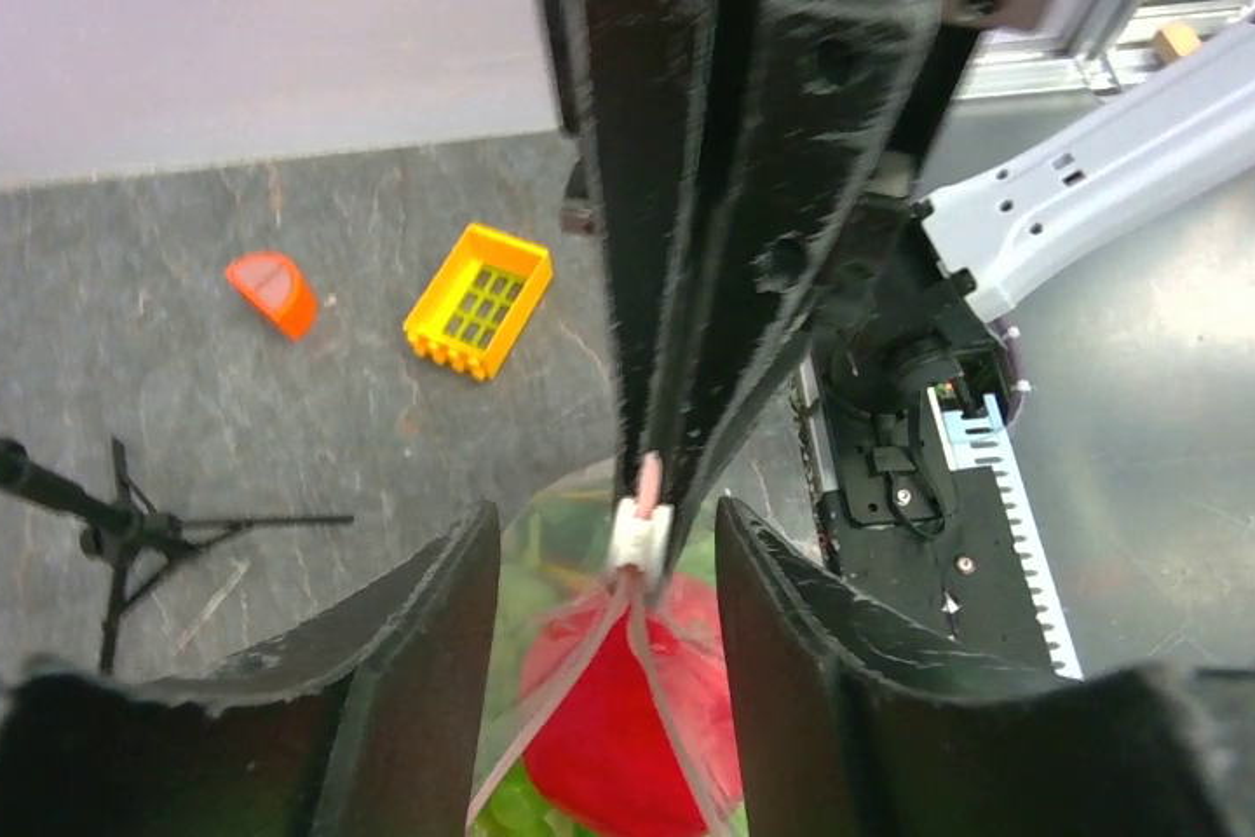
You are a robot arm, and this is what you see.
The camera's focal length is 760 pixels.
- From this photo, how wide is the orange block at x=267, y=278? (in centimetres) Roughly is fine.
- Close to 4 cm.
- Guess the length of the orange block at x=267, y=278. (in centimetres) Roughly is fine.
- Approximately 7 cm.
- What distance separates the orange block at x=267, y=278 from the camera? (in centimetres) Roughly is fine.
- 54 cm.
